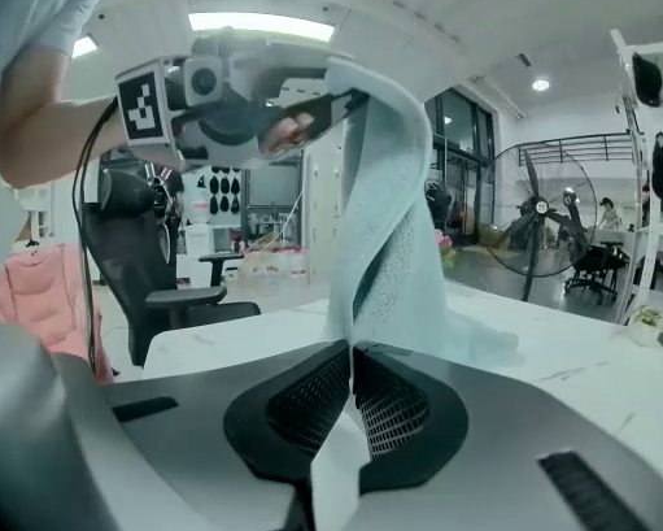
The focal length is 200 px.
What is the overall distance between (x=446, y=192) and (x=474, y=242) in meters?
2.188

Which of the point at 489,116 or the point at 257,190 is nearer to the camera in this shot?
the point at 257,190

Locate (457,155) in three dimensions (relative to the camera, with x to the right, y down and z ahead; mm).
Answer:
(3198, -2809, 3945)

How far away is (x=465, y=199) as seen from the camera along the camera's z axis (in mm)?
4290

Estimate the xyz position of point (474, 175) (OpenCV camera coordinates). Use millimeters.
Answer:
(3934, -2446, 4255)

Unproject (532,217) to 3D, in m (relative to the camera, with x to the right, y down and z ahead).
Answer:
(1.108, -0.244, 0.742)

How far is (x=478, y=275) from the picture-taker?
81.07 inches

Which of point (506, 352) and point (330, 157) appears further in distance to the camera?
point (330, 157)

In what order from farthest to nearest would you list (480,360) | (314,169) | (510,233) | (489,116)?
(489,116) → (314,169) → (510,233) → (480,360)

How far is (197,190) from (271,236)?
1271 millimetres

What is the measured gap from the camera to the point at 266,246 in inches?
112.42

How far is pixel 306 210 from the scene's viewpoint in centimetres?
273.5

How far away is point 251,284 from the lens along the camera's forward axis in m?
2.645

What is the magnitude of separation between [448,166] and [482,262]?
8.994ft

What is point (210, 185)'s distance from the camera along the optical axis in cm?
269.6

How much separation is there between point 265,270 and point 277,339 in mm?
2498

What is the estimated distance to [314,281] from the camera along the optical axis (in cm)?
280.0

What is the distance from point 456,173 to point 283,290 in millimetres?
4832

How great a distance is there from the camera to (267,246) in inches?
112.68

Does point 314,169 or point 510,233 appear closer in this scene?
point 510,233

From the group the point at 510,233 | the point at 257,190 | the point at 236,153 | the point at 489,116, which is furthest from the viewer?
the point at 489,116

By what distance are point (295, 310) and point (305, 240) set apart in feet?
8.383

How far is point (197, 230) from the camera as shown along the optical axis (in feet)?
7.410
